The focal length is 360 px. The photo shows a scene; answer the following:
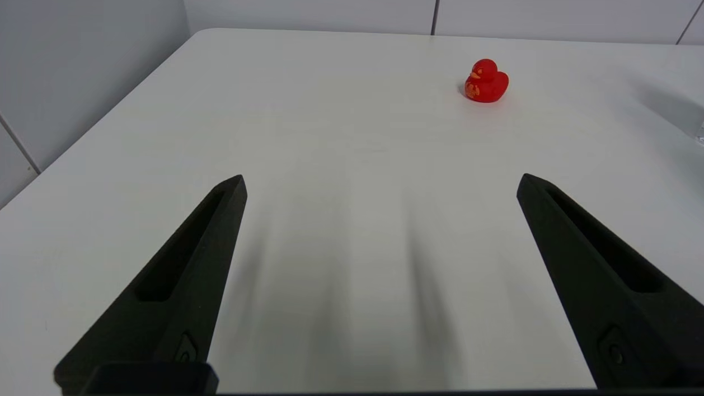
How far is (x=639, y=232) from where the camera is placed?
252 mm

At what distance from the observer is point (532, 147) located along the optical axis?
335 millimetres

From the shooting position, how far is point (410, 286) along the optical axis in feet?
0.705

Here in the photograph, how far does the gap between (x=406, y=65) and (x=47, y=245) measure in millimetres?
419

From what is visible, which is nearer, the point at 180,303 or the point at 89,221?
the point at 180,303

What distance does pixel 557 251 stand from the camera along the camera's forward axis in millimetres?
98

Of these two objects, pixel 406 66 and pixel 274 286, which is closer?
pixel 274 286

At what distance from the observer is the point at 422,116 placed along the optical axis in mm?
374

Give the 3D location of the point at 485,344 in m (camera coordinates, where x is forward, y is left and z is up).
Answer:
(0.188, -0.071, -0.078)

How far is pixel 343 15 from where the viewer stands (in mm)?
570

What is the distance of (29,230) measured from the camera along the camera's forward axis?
24.4 cm

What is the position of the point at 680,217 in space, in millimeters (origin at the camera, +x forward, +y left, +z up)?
(265, -249, -15)

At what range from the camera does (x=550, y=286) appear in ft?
0.709

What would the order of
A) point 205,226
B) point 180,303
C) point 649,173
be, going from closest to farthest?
point 180,303
point 205,226
point 649,173

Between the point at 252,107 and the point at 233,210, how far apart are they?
29.5 centimetres

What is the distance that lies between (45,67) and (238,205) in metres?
0.303

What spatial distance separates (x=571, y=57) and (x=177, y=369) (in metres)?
0.624

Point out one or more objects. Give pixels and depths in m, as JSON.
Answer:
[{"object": "duck", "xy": [486, 81], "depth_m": 0.388}]
